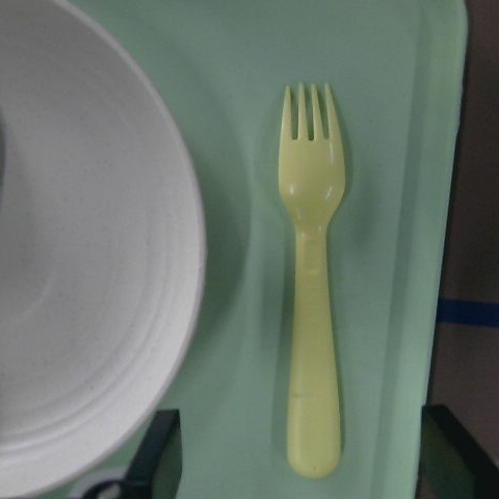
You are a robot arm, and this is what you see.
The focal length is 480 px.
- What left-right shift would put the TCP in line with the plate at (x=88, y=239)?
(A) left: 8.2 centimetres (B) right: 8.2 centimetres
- (A)
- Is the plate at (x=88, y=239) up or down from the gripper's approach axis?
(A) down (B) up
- (B)
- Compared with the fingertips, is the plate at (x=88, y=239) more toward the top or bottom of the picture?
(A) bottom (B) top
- (B)
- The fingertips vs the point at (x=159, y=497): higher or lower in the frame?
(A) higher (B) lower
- (A)
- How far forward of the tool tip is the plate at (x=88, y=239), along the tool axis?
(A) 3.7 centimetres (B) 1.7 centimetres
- (A)
